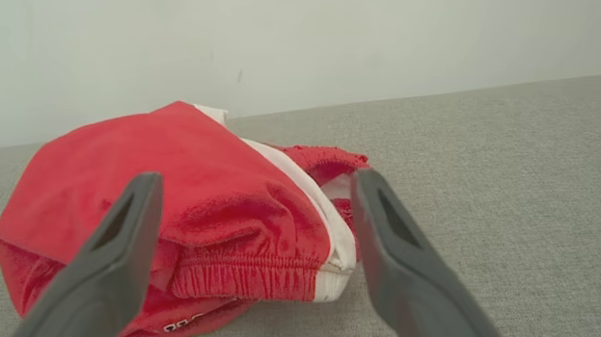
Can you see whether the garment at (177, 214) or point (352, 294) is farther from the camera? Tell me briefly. Point (352, 294), I'd say.
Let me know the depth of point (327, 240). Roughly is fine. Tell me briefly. The camera is 203mm from point (327, 240).
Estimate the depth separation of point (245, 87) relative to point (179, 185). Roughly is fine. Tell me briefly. My estimate is 470mm.
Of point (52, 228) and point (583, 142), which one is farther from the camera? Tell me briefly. Point (583, 142), it's more distant.
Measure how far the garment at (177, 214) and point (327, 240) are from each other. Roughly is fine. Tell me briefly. Roughly 65mm.
